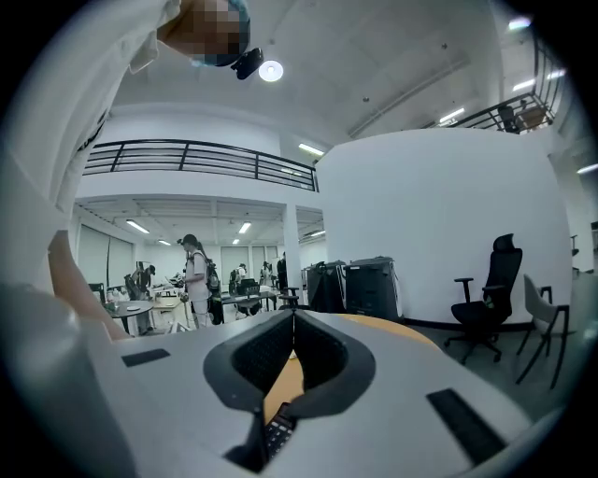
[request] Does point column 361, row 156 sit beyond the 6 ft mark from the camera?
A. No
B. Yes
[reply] B
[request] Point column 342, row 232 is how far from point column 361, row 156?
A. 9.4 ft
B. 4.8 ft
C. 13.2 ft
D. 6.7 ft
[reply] B
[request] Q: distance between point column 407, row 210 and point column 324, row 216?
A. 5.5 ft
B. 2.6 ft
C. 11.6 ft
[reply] A
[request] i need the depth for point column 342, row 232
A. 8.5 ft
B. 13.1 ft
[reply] A
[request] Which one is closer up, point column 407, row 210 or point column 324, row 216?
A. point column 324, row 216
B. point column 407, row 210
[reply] B
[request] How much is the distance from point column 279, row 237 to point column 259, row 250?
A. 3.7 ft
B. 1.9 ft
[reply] A
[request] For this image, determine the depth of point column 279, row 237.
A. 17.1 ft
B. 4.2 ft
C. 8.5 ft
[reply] A
